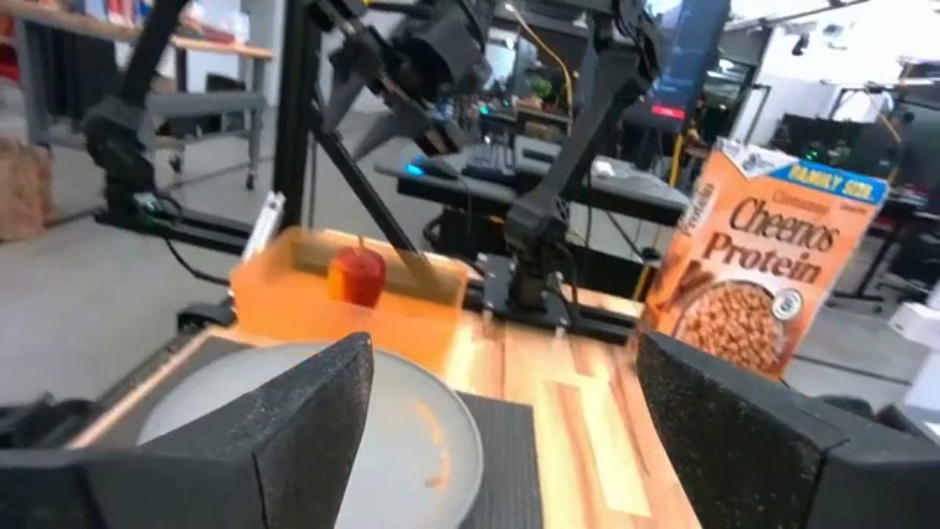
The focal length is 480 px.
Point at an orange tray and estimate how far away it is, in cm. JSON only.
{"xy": [285, 307], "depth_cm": 52.1}
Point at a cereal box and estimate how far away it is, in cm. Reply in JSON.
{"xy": [782, 212], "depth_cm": 55.1}
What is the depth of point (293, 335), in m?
0.531
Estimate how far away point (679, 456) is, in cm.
9.1
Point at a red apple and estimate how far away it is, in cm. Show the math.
Position in the image: (357, 265)
Opposite edges: (328, 267), (383, 281)
Span in pixels = sqrt((383 - 328)^2 + (281 - 267)^2) = 57 px
Actual span: about 6.8 cm
Depth = focal length * actual span / span in pixels = 480 * 6.8 / 57 = 57.3 cm
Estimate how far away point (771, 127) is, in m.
4.569
